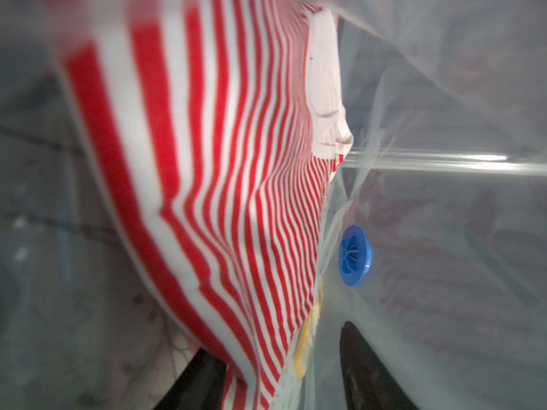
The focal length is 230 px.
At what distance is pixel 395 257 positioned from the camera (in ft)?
1.68

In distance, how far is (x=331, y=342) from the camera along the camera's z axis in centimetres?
46.9

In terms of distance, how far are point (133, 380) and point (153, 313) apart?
21mm

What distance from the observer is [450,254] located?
1.586 ft

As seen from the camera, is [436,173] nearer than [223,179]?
No

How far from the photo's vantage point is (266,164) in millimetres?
111

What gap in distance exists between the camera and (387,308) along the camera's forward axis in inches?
18.57

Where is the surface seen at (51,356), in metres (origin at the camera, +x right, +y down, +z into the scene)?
(-0.054, 0.035, 0.059)

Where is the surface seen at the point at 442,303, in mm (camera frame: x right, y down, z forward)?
(342, 186, 449)

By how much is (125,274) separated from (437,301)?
1.840 feet

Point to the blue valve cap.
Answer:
(355, 255)

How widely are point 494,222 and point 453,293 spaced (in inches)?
7.28

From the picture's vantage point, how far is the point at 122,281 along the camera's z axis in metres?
0.07

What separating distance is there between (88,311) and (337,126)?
226 mm

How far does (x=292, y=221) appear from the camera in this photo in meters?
0.15

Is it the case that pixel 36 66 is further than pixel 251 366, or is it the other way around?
pixel 251 366

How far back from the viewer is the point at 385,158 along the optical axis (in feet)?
2.00

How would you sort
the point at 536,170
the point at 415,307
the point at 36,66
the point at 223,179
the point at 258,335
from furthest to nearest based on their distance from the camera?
1. the point at 536,170
2. the point at 415,307
3. the point at 258,335
4. the point at 223,179
5. the point at 36,66
